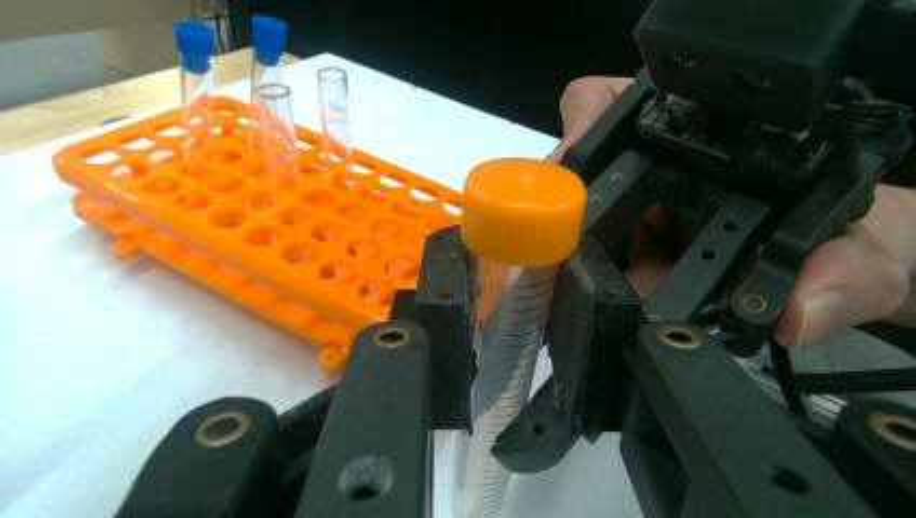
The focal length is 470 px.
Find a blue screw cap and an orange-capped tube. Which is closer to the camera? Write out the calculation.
Blue screw cap: at (195, 37), depth ≈ 21.5 cm
Orange-capped tube: at (523, 212), depth ≈ 8.0 cm
Depths: 8.0 < 21.5
Closer to the camera: orange-capped tube
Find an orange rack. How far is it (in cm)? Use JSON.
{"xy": [303, 249], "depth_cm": 23.4}
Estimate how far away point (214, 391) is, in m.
0.22
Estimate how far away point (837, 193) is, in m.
0.11
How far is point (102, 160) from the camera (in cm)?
26.5
